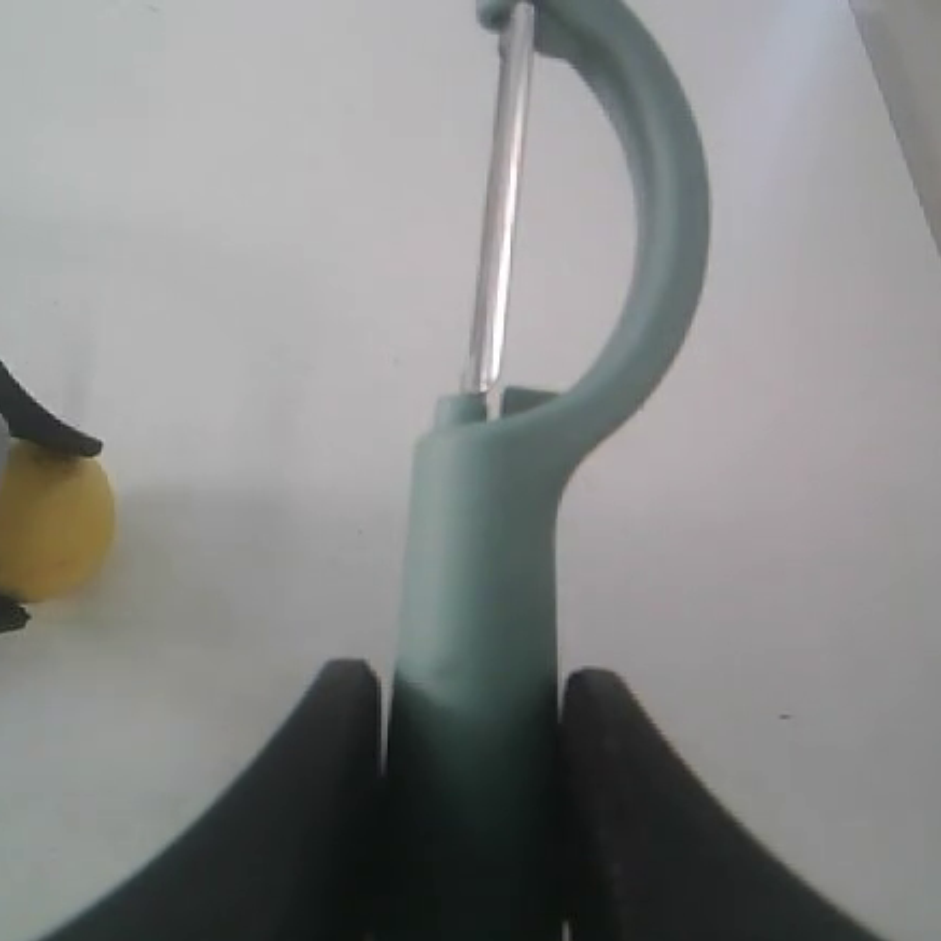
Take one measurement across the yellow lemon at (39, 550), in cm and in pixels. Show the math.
Real size ≈ 5.0 cm
Opposite edges: (19, 600), (76, 460)
Size in the image = √((76 - 19)² + (600 - 460)²) = 151 px
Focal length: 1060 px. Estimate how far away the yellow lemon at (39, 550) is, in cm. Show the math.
Distance = focal length · real size / size in the image = 1060 · 5.0 / 151 = 35.1 cm
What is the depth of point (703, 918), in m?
0.070
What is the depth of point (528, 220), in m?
0.540
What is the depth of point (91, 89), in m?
0.571
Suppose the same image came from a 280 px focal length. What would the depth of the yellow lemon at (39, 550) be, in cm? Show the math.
Distance = focal length · real size / size in the image = 280 · 5.0 / 151 = 9.3 cm
